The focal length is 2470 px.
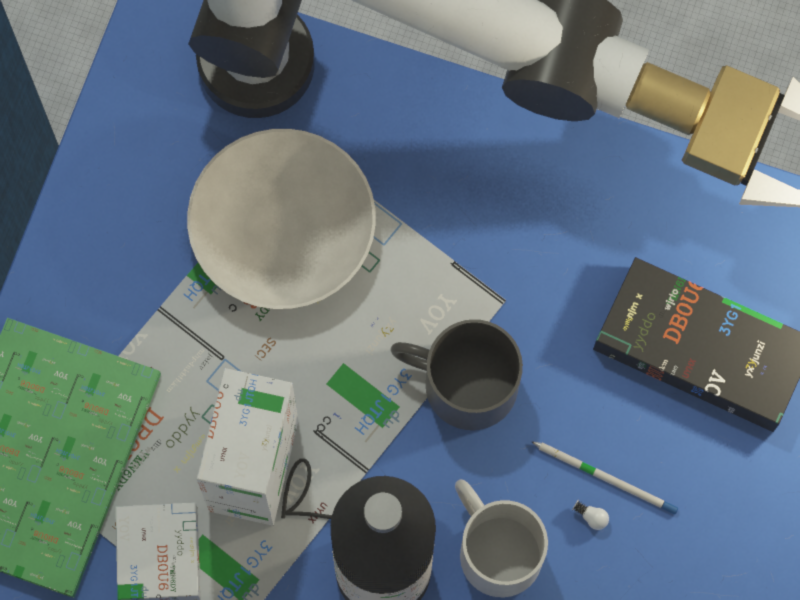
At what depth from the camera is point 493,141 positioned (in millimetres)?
2385

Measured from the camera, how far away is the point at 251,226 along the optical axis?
7.723 ft

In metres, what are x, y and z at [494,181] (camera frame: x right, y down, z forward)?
(0.091, -0.114, 2.374)

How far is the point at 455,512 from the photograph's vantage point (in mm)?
2290

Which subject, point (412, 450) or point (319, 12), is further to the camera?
point (319, 12)

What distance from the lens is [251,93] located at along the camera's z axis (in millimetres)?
2359

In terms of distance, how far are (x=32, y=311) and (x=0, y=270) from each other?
80.7 cm

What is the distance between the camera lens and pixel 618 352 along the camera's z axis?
229.9cm

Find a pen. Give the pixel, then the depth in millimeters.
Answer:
[606, 477], 2292 millimeters

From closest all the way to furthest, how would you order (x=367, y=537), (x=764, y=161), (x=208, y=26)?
1. (x=367, y=537)
2. (x=208, y=26)
3. (x=764, y=161)

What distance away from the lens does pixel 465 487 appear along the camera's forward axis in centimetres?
223.0

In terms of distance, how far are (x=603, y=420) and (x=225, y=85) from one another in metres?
0.481

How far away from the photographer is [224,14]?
7.221 ft

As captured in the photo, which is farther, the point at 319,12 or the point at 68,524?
the point at 319,12

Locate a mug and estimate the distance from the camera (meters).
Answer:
[468,373], 2.318 meters

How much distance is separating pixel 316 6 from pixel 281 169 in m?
1.087

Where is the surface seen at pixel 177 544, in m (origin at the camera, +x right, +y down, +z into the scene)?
(-0.203, 0.223, 2.249)

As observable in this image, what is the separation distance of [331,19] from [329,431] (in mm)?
1214

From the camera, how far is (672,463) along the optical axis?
2.303 m
